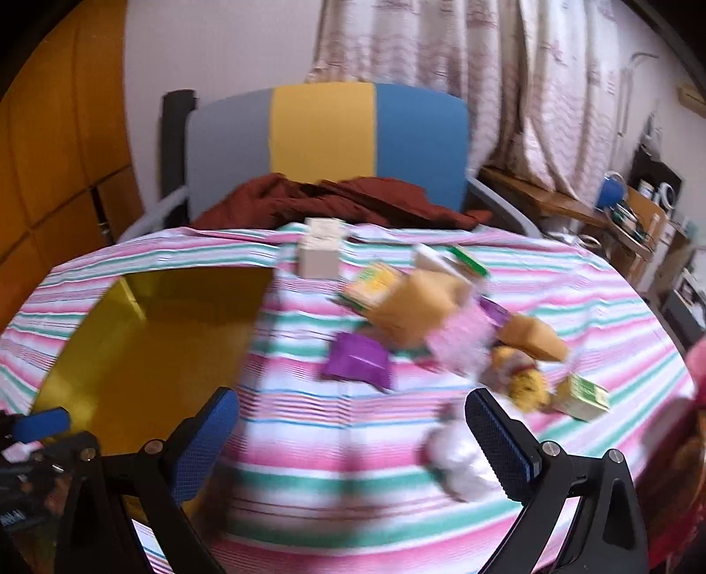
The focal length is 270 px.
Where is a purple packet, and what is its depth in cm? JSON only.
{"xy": [360, 367], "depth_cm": 23.8}
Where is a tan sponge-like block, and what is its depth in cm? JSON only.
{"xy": [419, 309], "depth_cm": 24.6}
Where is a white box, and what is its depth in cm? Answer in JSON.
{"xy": [319, 256], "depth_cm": 34.7}
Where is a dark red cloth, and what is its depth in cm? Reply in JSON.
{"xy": [335, 203], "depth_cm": 57.5}
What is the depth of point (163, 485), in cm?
4.6
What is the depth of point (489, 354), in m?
0.26
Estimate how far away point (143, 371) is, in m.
0.24
